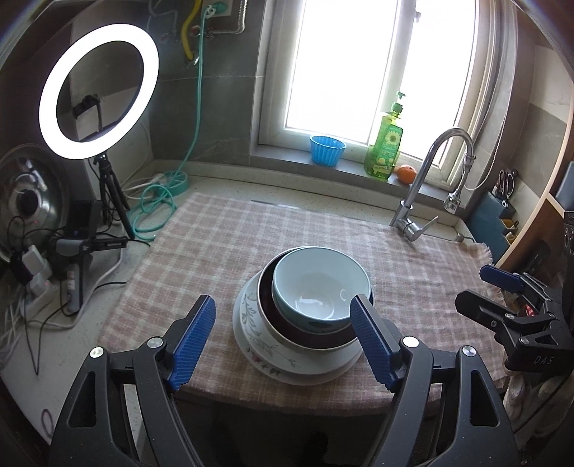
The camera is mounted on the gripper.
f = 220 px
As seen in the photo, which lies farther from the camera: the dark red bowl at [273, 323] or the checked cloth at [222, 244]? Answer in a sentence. It's the checked cloth.
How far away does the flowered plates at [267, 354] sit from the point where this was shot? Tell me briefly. About 24.6 centimetres from the camera.
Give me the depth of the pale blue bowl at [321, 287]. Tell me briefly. Around 25.6 centimetres.
